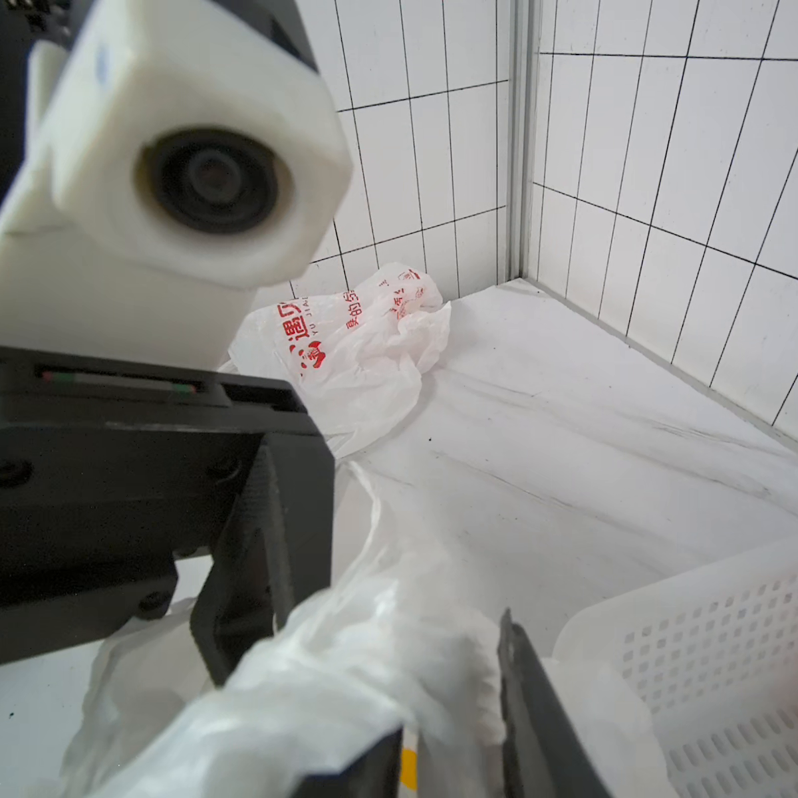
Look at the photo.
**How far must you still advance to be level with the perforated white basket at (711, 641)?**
10.4 cm from the fingertips.

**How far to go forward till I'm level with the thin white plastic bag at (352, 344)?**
Around 42.2 cm forward.

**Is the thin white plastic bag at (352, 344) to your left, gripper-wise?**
Yep

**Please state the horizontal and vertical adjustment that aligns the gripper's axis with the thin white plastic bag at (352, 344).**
It's 11.2 cm left and 9.0 cm down.

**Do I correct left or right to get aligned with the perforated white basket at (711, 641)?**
I'm going with right.

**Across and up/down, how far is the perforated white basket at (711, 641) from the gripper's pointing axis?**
Shift 14.6 cm right and 13.5 cm down.

